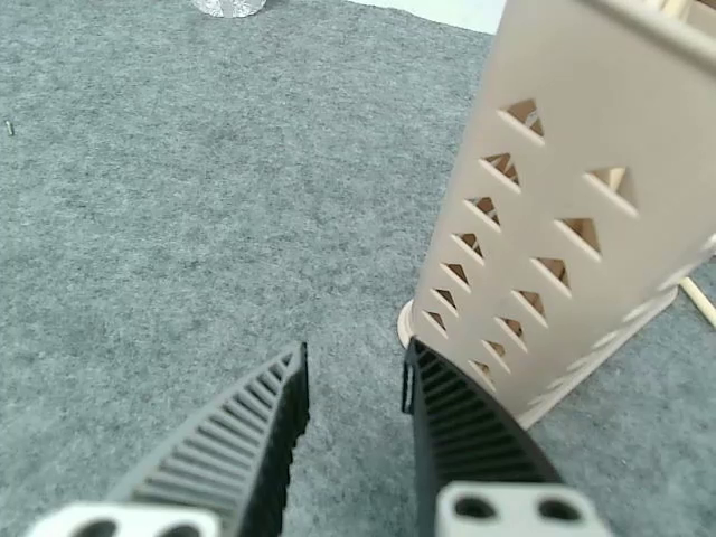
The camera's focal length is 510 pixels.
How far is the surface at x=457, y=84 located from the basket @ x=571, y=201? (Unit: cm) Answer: 22.0 centimeters
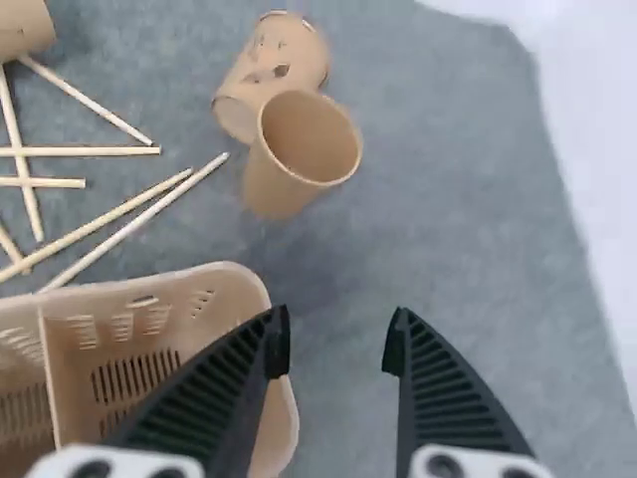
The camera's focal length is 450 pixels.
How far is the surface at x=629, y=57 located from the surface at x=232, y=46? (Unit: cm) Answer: 41.6 centimeters
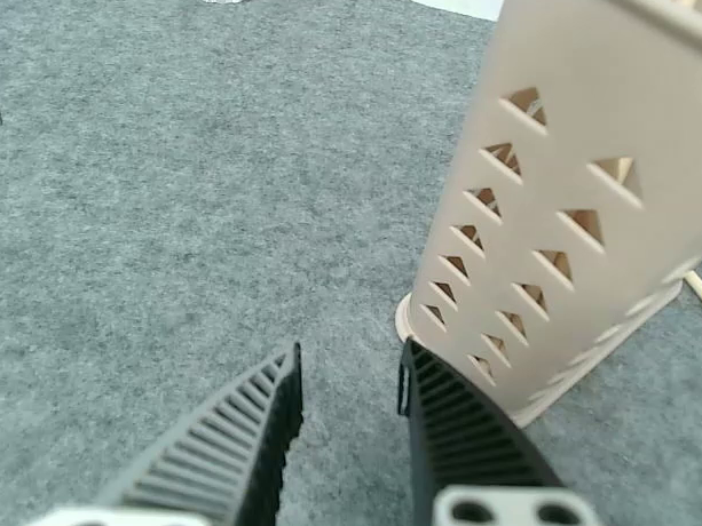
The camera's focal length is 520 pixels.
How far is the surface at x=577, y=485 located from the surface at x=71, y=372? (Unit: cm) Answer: 17.6 centimeters
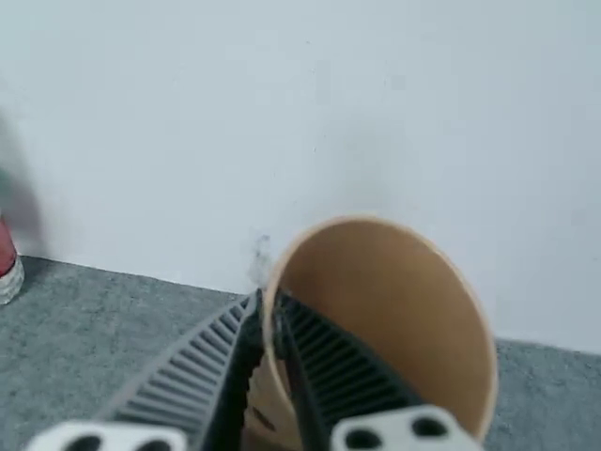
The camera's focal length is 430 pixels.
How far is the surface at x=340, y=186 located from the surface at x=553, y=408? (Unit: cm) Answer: 28.4 centimeters
